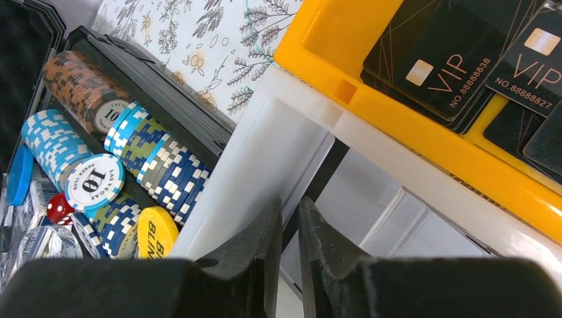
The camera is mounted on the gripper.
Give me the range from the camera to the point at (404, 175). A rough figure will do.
Approximately 10 cm
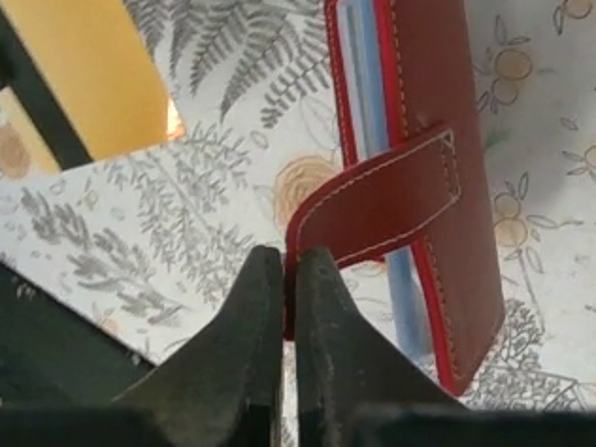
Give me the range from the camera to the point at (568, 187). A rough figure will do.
Approximately 29 cm
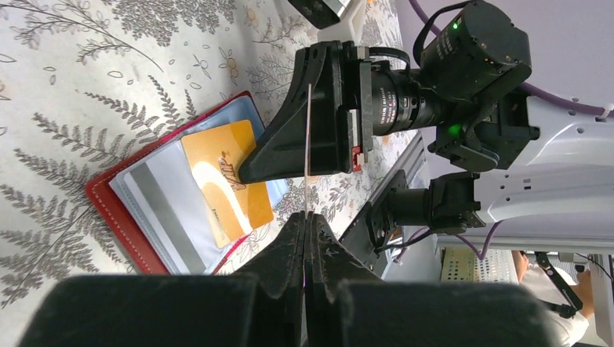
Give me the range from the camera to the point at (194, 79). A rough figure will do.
Approximately 25 cm
